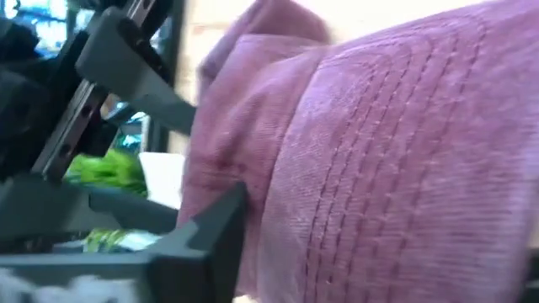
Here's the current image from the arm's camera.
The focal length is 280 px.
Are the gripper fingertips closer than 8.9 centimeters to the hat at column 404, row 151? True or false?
True.
